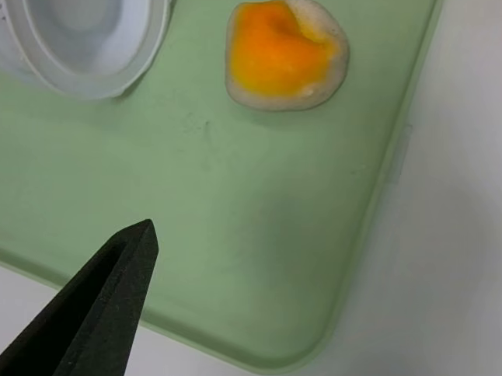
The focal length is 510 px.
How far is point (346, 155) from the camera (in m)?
0.26
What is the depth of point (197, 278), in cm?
27.2
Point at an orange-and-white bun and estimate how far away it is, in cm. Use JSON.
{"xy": [288, 44], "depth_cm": 23.3}
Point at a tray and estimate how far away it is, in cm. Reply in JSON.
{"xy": [15, 168], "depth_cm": 32.1}
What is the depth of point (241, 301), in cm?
26.3
